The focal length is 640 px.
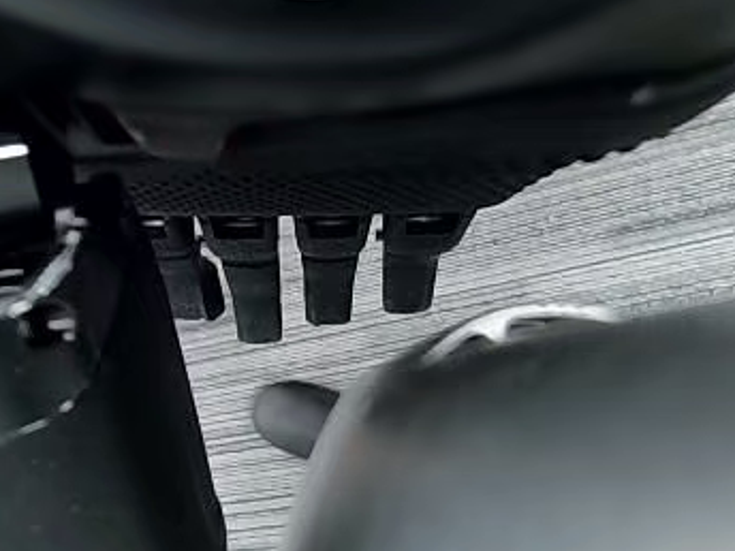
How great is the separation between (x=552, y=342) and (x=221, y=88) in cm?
5.6

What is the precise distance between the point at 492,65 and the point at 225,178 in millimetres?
30

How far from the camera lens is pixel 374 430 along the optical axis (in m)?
0.10

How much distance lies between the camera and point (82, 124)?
2.35 inches

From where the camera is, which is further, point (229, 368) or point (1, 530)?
point (229, 368)

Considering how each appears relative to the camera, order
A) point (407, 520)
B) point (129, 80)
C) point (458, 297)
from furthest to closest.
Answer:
point (458, 297) > point (407, 520) > point (129, 80)

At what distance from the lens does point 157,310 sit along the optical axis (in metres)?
0.07

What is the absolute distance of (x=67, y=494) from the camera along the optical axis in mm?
61

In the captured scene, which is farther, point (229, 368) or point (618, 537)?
point (229, 368)

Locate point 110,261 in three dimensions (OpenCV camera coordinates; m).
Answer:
(-0.025, -0.002, 0.062)

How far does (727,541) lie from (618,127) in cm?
4.0

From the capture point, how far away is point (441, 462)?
83mm

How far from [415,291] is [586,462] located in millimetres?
81

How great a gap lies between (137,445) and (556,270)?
1.841 feet

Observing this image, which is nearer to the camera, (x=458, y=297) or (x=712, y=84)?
(x=712, y=84)

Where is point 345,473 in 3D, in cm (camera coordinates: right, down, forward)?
(-0.3, 3.0, 9.7)

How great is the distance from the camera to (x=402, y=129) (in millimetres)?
66

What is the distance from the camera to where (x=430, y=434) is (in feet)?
0.29

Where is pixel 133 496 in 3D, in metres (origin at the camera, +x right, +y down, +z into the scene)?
(-0.025, 0.024, 0.065)

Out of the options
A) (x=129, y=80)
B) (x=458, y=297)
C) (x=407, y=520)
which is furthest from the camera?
(x=458, y=297)

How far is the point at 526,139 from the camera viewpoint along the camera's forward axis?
7.0 cm

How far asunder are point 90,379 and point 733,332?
0.07 m

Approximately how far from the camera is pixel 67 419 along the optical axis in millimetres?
59
